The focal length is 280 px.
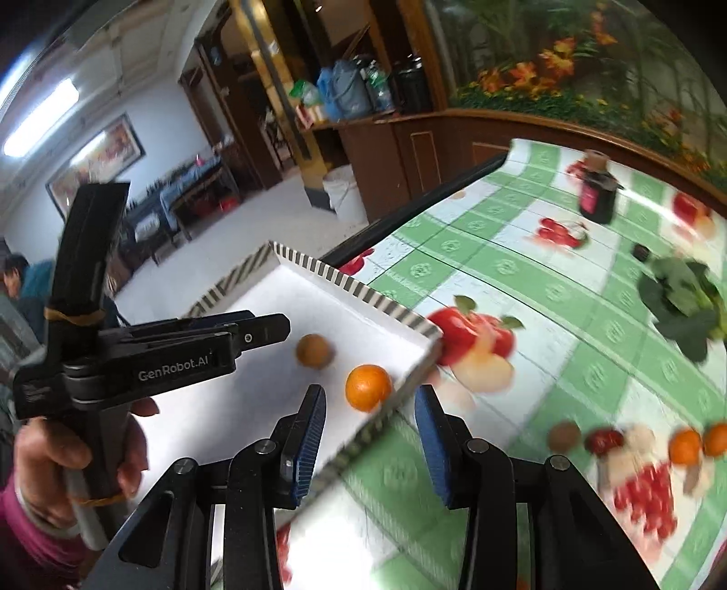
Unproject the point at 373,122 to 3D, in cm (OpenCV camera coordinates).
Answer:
(3.8, -97.1, 110.7)

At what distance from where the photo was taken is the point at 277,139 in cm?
348.0

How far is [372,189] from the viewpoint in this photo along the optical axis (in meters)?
1.528

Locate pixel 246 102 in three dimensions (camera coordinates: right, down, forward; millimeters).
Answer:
(-1491, -2762, 2452)

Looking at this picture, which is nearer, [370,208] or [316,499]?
[316,499]

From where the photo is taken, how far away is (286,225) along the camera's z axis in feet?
7.328

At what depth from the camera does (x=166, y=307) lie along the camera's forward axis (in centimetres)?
203.8

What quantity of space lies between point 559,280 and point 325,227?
1953 mm

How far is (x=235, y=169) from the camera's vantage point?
3.083m

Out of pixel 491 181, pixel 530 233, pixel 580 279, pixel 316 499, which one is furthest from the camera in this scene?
pixel 491 181

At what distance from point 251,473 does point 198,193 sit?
406.7cm

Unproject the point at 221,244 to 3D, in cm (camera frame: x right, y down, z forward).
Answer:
(-144.0, -78.8, 246.8)

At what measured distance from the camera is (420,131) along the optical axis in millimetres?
1078

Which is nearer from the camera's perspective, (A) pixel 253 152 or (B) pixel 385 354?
(B) pixel 385 354

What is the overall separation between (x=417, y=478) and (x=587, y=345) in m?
0.168

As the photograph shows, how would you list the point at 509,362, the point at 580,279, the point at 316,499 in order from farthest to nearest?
the point at 580,279
the point at 509,362
the point at 316,499

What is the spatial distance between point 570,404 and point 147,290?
359.2cm

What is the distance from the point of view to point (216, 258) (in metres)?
2.277

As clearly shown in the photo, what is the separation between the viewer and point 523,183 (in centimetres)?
35.4

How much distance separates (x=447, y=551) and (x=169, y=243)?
423.4 centimetres

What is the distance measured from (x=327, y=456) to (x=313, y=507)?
0.039 metres

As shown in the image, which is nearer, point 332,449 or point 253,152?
point 332,449

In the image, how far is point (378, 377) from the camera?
17.9cm
